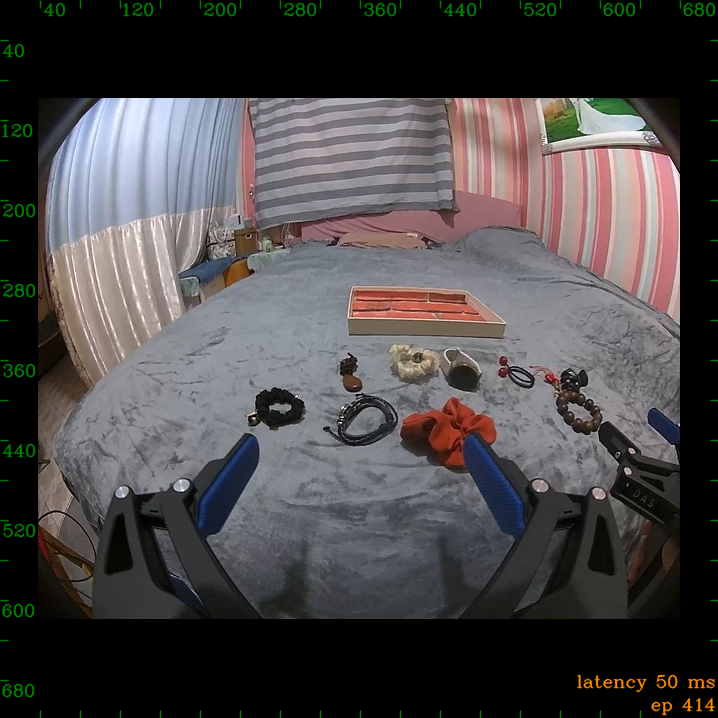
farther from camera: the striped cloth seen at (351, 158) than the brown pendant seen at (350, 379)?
yes

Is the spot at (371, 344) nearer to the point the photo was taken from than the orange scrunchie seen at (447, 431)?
no

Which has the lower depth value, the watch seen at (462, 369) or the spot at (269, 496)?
the spot at (269, 496)

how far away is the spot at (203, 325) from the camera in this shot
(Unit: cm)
approximately 54.2 cm

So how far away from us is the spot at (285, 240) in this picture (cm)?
approximately 201.7 cm

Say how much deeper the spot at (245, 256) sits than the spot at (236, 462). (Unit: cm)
approximately 184.0 cm

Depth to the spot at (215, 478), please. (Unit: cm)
approximately 7.1 cm

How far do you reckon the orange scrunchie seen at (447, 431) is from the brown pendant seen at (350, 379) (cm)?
approximately 17.1 cm

